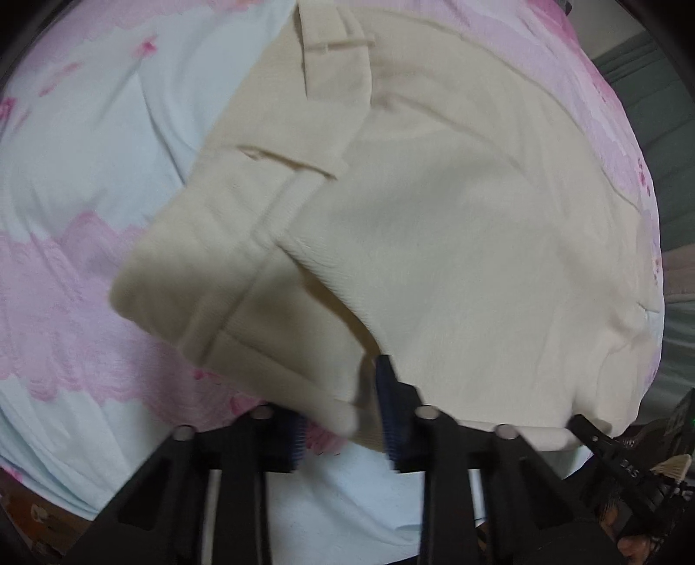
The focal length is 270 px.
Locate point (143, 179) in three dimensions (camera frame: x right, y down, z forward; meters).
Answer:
(-0.124, -0.071, 0.118)

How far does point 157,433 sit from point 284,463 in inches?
4.26

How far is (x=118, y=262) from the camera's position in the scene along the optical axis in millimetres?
116

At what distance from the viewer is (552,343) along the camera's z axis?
0.170 metres

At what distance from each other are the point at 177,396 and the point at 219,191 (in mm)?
110

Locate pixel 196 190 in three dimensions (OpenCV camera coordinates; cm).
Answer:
(-6.6, -4.7, 10.0)

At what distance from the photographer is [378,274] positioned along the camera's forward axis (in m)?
0.123

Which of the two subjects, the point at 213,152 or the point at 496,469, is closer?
the point at 496,469

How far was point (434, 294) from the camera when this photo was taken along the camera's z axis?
138 millimetres

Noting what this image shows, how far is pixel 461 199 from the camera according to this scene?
150mm

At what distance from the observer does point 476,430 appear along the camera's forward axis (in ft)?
0.220

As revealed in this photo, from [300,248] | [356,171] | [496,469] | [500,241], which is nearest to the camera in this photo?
[496,469]

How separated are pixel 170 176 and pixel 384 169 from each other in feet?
0.417

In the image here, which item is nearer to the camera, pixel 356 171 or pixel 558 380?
pixel 356 171

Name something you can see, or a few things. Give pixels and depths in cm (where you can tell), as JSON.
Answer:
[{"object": "cream pants", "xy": [456, 226], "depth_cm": 14.7}, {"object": "pink floral bedcover", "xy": [87, 131]}]

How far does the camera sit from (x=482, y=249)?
15.4 centimetres

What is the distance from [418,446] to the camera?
66 mm

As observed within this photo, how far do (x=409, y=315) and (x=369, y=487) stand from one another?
113 mm
